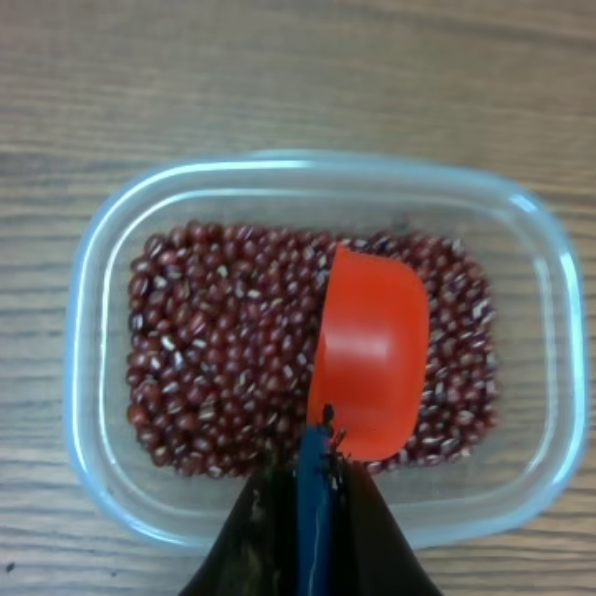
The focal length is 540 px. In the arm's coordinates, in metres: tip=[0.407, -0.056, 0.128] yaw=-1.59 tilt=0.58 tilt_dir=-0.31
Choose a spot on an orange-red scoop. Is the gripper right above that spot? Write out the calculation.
Orange-red scoop: pixel (368, 368)
Going straight down, the gripper lands at: (327, 492)
Offset right in the picture ≈ 0.019 m
Offset up in the picture ≈ 0.021 m
Picture right, in the arm's axes = (cos(yaw), sin(yaw)) = (cos(-1.59), sin(-1.59)) = (-0.019, -1.000)
Picture up, in the arm's axes = (-sin(yaw), cos(yaw)) = (1.000, -0.019)
Move = offset right × picture right + offset up × picture up = 0.019 × (-0.019, -1.000) + 0.021 × (1.000, -0.019) = (0.021, -0.019) m
New position = tip + move = (0.407, -0.056) + (0.021, -0.019) = (0.428, -0.075) m
Length of the move = √(0.021² + (-0.019)²) = 0.028 m
Lined up (within 0.02 m)? 0.028 ≥ 0.02, so no
